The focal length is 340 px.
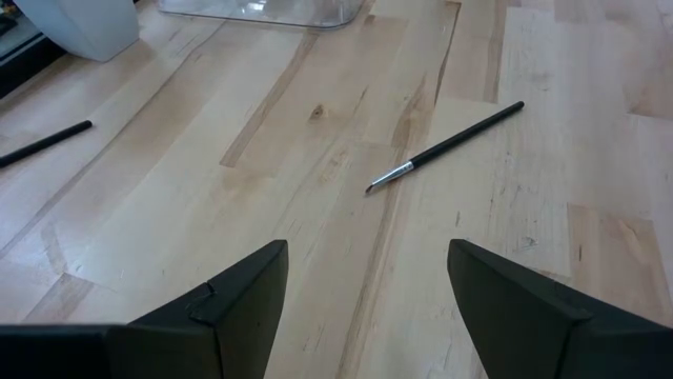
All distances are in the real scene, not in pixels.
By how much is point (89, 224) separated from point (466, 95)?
267 millimetres

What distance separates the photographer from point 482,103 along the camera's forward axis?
24.7cm

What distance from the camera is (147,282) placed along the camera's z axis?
18.0 centimetres

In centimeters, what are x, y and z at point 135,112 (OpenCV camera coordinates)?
(-16.1, -6.4, 26.6)

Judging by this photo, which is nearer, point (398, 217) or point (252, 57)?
point (398, 217)

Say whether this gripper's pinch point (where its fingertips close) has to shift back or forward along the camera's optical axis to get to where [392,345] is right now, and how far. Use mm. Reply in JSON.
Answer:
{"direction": "forward", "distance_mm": 44}

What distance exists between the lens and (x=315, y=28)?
325 mm

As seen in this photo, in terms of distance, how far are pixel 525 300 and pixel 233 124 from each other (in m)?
0.226

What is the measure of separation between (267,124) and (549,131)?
0.194m

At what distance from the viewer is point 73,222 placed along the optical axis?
0.206 m

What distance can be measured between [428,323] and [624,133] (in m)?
0.188

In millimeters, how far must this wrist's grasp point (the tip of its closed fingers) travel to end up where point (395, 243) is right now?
78

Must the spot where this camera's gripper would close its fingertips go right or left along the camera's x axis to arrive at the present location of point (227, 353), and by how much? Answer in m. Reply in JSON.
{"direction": "left", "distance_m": 0.031}

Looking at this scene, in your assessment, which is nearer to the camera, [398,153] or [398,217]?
[398,217]

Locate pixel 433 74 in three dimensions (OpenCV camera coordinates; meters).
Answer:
(0.075, -0.095, 0.271)

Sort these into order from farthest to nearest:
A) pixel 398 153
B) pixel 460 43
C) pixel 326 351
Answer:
pixel 460 43
pixel 398 153
pixel 326 351

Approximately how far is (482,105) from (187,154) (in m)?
0.212

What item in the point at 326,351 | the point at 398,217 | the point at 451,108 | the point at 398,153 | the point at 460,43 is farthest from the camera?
the point at 460,43

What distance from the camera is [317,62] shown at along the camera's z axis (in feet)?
0.953

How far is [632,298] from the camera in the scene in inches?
6.27

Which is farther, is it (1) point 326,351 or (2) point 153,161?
(2) point 153,161

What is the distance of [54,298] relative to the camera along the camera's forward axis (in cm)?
17.7

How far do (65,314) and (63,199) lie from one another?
8.3cm

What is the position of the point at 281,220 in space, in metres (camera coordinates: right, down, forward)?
(-0.034, 0.016, 0.198)

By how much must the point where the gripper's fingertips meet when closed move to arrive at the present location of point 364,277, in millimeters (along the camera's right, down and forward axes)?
(3, 24, 65)

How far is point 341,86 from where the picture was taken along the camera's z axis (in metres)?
0.268

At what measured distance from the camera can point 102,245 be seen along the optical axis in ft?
0.640
